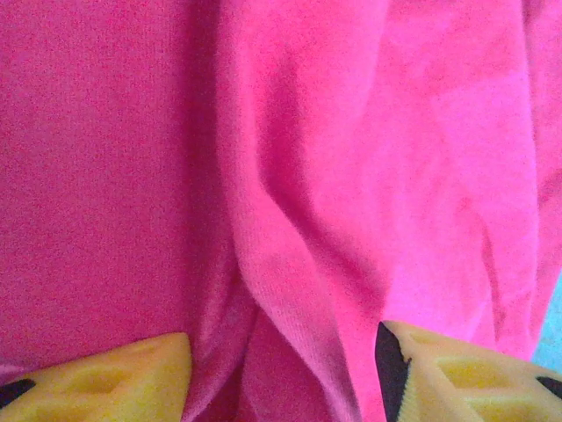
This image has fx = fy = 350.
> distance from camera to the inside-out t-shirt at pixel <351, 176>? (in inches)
4.1
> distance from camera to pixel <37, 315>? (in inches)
2.8
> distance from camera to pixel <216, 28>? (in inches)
3.0
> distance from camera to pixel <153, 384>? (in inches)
2.7
